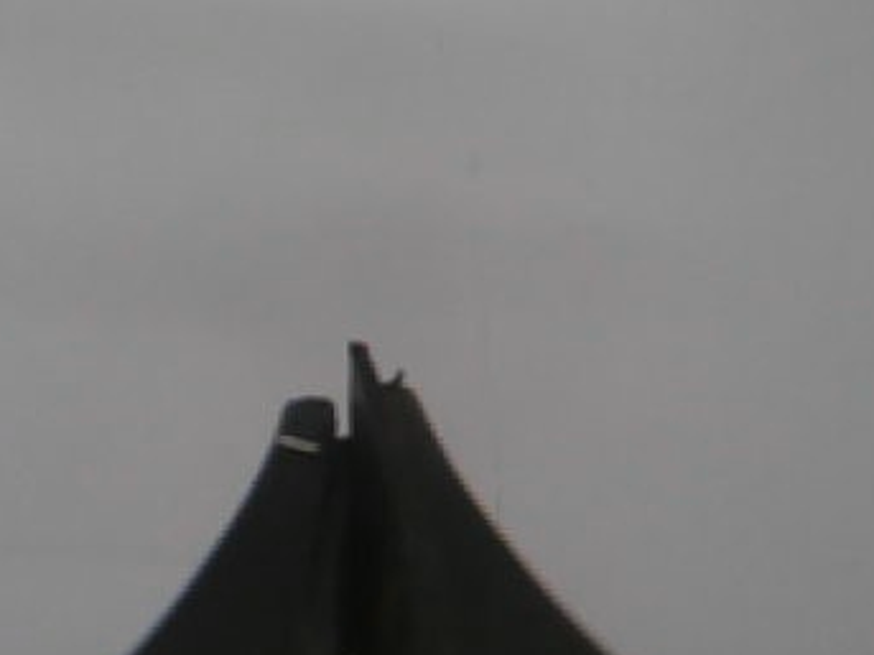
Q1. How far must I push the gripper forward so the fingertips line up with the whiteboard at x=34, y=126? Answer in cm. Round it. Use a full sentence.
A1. Looking down the gripper's axis, the fingertips are behind the whiteboard at x=34, y=126 by 27 cm.

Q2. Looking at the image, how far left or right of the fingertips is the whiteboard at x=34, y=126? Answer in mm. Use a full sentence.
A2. The lateral offset of the whiteboard at x=34, y=126 from the gripper fingertips is 97 mm to the left.

